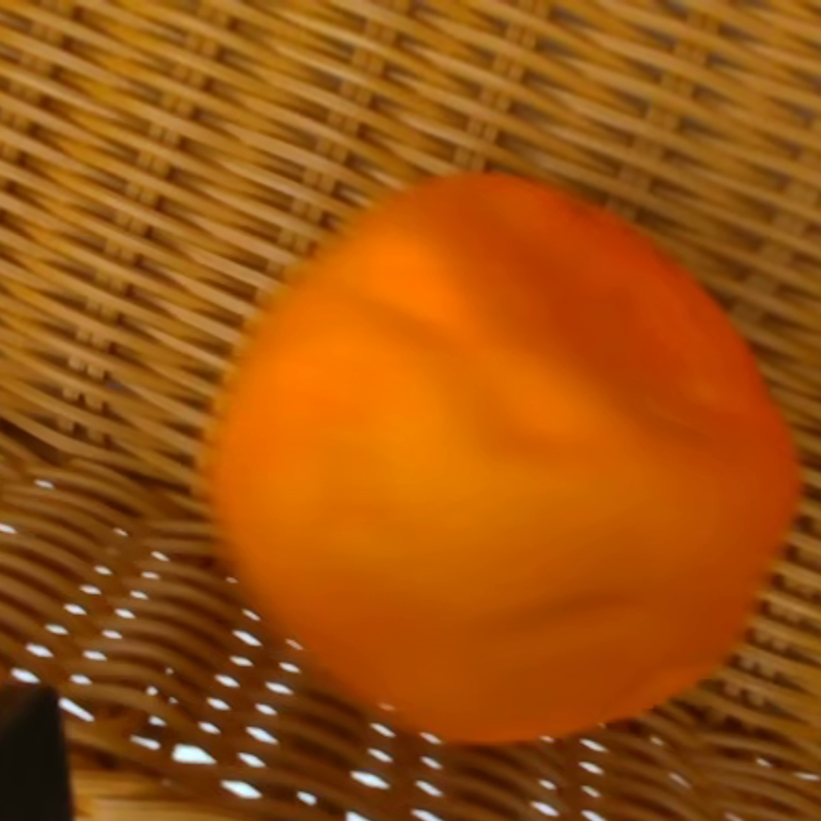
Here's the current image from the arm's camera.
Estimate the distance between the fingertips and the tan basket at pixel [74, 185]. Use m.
0.128 m, roughly.
